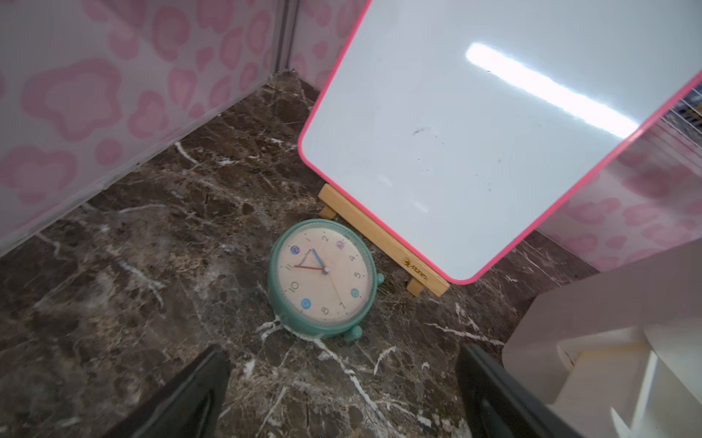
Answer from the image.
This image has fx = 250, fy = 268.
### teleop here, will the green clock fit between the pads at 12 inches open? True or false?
true

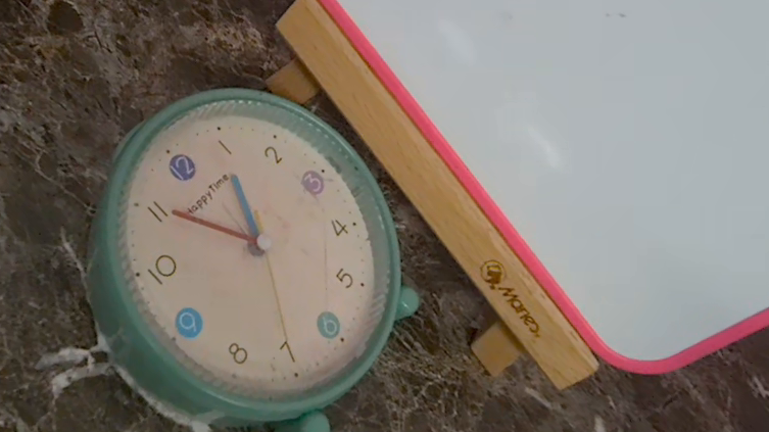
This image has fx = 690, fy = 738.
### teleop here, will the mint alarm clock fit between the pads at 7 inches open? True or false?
true

